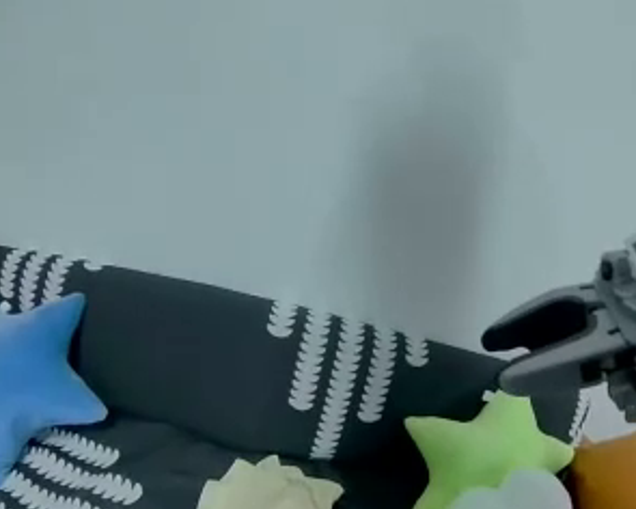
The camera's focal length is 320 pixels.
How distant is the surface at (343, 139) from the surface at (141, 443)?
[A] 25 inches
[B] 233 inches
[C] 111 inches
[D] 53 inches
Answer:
A
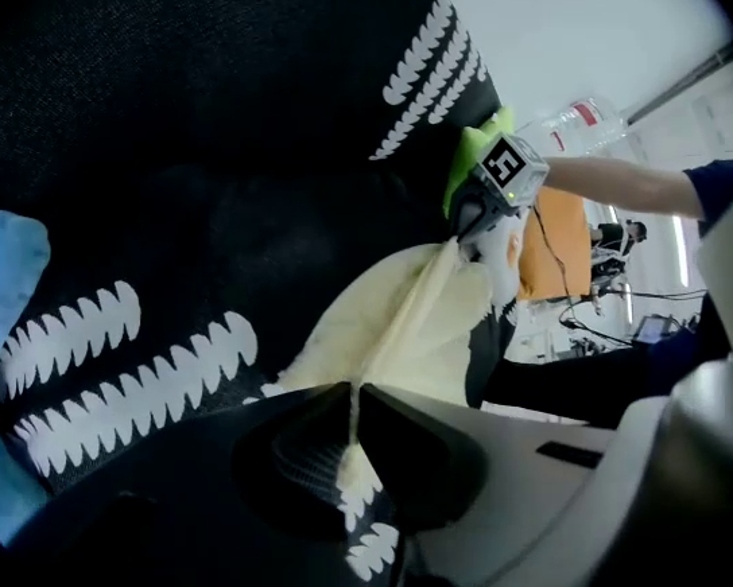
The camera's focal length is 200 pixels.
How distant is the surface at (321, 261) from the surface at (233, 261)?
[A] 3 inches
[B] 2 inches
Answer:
A
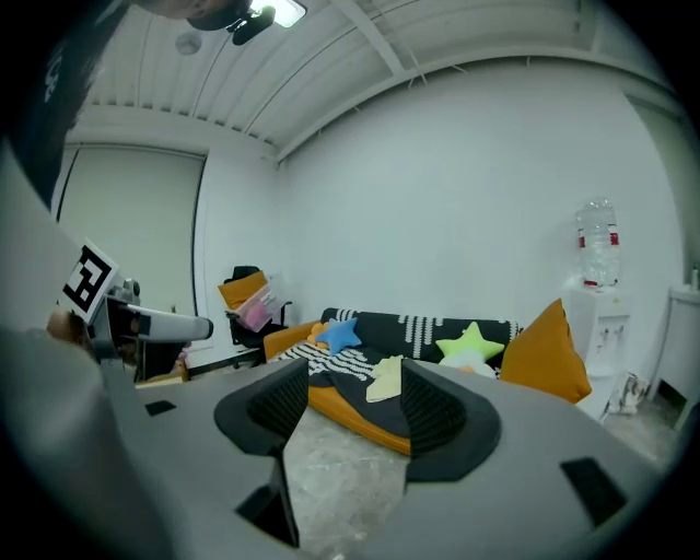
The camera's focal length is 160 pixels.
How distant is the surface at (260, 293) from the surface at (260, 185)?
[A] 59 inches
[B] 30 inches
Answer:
A
